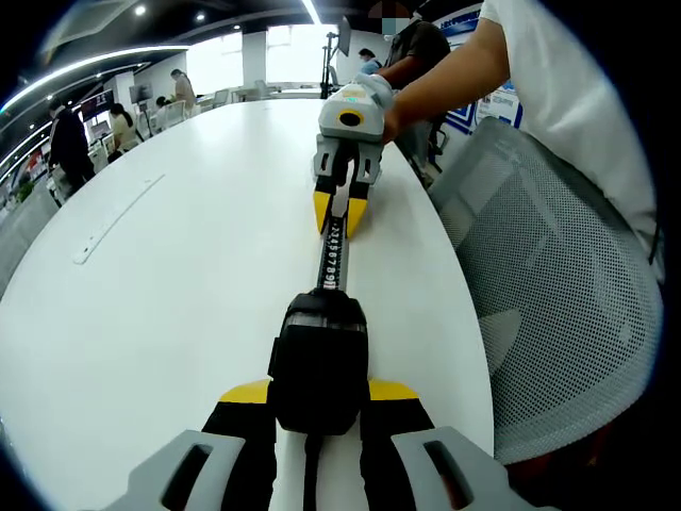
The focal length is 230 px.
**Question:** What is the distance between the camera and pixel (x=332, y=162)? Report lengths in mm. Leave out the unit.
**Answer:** 254

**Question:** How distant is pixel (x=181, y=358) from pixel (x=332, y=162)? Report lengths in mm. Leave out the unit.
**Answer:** 267

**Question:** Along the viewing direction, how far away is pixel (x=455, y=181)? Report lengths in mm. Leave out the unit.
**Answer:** 323

